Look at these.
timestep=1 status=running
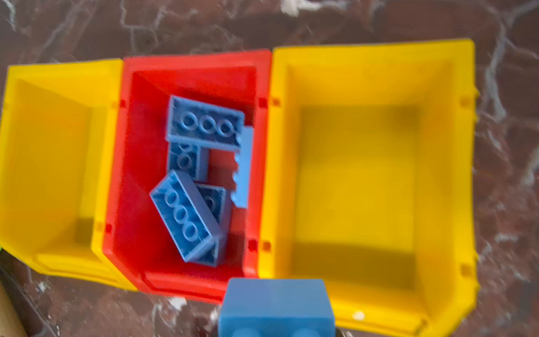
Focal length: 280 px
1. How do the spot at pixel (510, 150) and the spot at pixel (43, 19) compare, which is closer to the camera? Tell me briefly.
The spot at pixel (510, 150), by the look of it.
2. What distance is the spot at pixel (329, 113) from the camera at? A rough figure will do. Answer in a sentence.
That's 252 mm.
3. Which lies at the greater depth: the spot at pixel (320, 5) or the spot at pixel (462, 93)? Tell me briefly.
Probably the spot at pixel (320, 5).
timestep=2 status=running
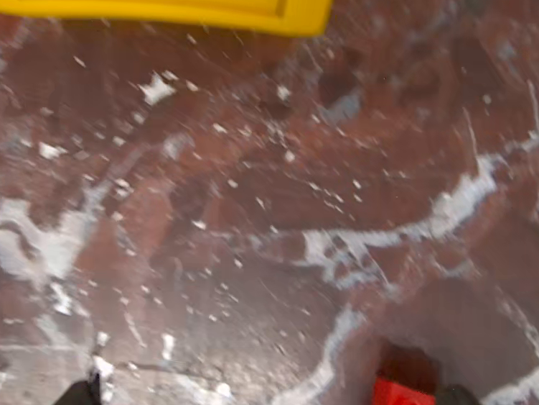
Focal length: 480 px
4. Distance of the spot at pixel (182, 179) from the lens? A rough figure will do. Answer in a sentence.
I'd say 201 mm.
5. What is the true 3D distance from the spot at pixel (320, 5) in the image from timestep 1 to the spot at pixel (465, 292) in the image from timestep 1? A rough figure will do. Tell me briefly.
Looks like 249 mm.
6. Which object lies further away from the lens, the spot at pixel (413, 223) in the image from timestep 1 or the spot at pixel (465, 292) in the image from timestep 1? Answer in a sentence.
The spot at pixel (413, 223) in the image from timestep 1 is deeper.
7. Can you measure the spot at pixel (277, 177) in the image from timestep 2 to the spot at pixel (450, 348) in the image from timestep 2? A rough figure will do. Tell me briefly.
Roughly 100 mm.
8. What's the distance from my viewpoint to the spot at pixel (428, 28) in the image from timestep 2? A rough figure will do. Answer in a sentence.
The camera is 193 mm from the spot at pixel (428, 28) in the image from timestep 2.
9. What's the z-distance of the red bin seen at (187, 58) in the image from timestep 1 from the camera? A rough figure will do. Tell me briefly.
Estimated at 209 mm.
